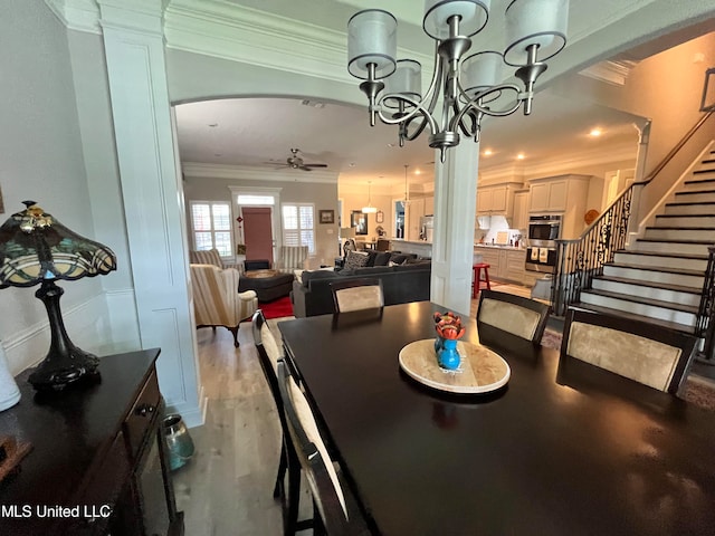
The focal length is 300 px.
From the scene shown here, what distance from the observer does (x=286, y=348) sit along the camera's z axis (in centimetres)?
167

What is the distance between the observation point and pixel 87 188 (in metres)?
1.84

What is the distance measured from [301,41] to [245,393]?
2.82 meters

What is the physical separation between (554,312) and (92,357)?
495cm

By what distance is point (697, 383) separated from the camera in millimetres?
2693

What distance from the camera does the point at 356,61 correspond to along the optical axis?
1.29 metres

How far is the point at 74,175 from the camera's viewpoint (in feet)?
5.64

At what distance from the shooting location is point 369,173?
8320 mm

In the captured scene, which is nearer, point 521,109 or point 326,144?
point 521,109

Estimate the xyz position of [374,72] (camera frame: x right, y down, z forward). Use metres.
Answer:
(0.07, -0.83, 1.29)

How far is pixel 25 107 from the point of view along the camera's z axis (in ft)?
4.53

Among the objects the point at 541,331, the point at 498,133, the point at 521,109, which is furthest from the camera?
the point at 498,133

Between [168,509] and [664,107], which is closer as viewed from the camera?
[168,509]

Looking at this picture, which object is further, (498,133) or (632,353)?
(498,133)

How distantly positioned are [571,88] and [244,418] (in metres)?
4.26

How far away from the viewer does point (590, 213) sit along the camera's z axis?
607 cm

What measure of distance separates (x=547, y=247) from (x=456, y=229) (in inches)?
165

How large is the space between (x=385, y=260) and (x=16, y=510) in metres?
5.70

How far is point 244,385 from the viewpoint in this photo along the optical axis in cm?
277

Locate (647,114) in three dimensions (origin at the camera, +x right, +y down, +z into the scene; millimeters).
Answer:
(3659, -1939, 3838)

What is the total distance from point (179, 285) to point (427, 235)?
27.0 ft

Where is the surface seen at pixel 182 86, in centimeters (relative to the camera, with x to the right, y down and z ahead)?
(-115, -119, 200)

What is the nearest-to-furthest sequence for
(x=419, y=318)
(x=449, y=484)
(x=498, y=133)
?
(x=449, y=484)
(x=419, y=318)
(x=498, y=133)
